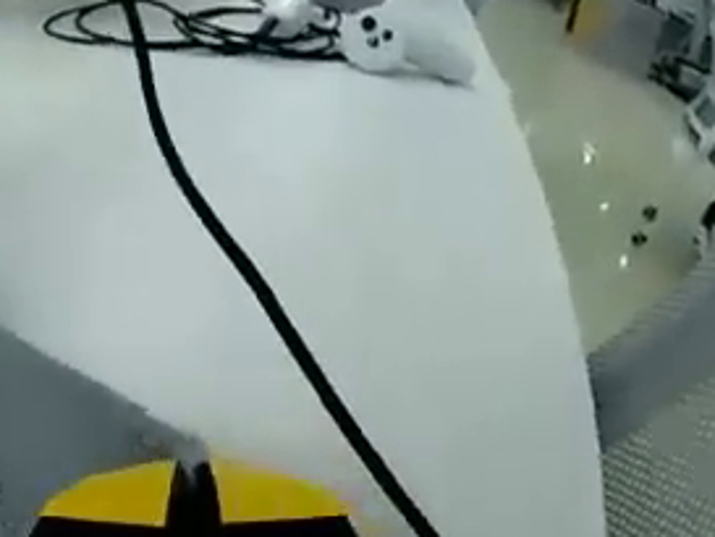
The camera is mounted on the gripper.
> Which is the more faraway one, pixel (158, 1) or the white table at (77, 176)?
pixel (158, 1)
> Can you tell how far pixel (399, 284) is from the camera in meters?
roughly 0.27 metres
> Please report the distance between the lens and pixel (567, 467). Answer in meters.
roughly 0.21 metres
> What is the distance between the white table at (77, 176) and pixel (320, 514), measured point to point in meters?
roughly 0.25 metres
